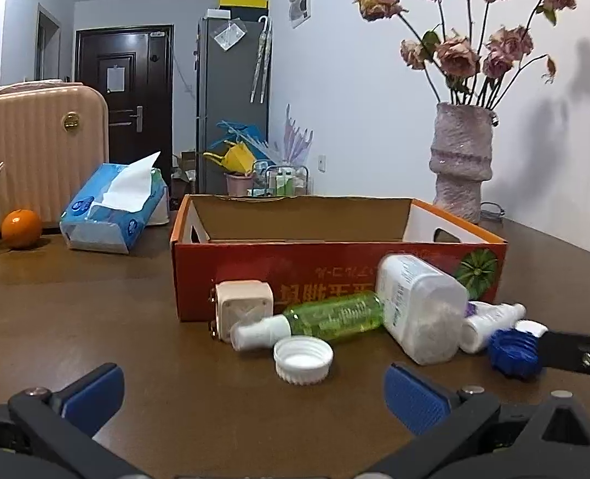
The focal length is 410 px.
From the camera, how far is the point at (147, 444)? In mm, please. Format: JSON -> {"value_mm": 194}
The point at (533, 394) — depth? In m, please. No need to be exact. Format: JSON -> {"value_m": 0.25}
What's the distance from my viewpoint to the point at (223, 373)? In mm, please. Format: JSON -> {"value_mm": 269}
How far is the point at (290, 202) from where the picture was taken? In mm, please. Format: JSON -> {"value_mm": 558}
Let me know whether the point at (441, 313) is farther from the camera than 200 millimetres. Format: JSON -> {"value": true}
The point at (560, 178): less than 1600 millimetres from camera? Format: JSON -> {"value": true}
